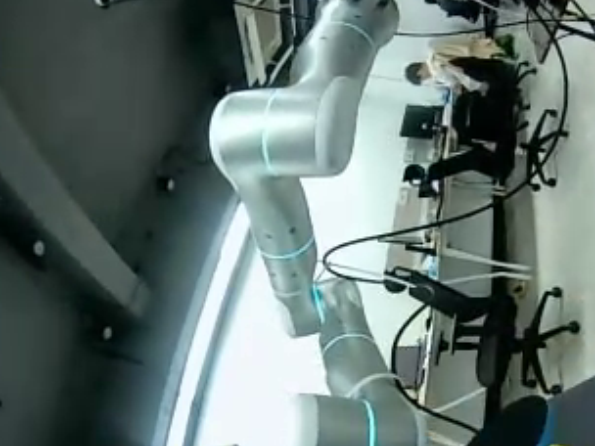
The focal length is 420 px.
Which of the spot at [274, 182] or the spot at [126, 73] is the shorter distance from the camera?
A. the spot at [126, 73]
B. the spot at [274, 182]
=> B.
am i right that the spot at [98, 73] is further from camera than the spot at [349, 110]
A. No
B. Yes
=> B.
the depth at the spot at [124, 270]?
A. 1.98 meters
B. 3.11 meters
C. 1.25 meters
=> B.
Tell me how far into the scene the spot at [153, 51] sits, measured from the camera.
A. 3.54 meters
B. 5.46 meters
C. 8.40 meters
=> A.
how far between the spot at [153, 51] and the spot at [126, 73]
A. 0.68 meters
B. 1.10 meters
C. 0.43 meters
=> C.
